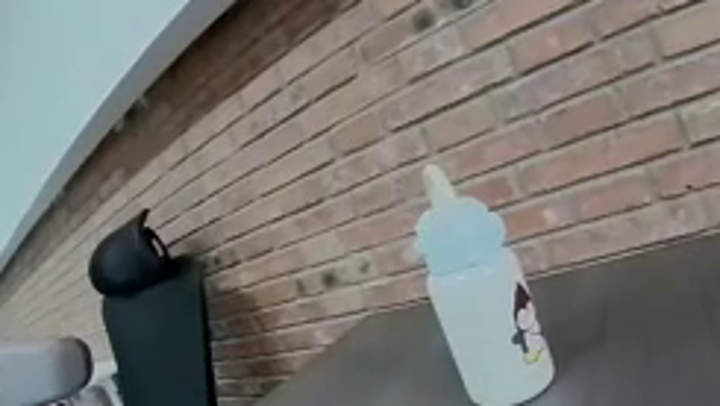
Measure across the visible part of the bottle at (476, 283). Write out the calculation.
Actual size ≈ 8.3 cm
Endpoints: (430, 302), (520, 267)
Apparent size = √((520 − 430)² + (302 − 267)²) = 97 px
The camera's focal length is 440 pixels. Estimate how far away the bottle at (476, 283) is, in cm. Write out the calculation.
Distance = focal length × actual size ÷ apparent size = 440 × 8.3 ÷ 97 = 37.6 cm
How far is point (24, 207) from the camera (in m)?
1.303
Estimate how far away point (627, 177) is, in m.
0.579
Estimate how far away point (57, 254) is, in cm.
158.3
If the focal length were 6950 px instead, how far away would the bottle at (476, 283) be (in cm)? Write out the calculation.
Distance = focal length × actual size ÷ apparent size = 6950 × 8.3 ÷ 97 = 594.7 cm
